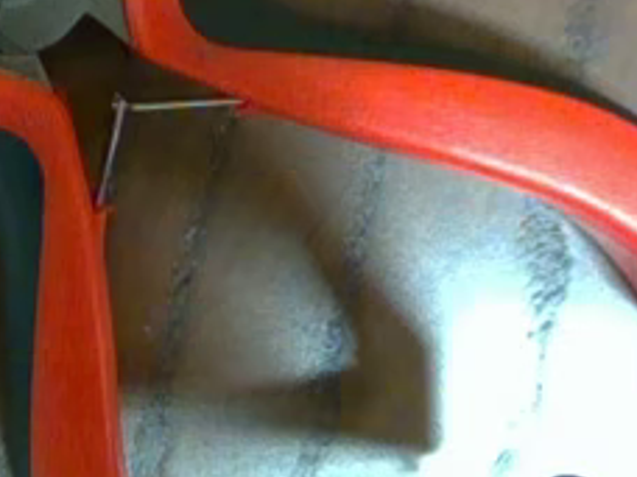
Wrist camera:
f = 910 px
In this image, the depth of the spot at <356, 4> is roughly 9.4cm.
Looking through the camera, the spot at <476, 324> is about 11.0cm away.
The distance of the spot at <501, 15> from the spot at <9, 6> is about 5.1cm.
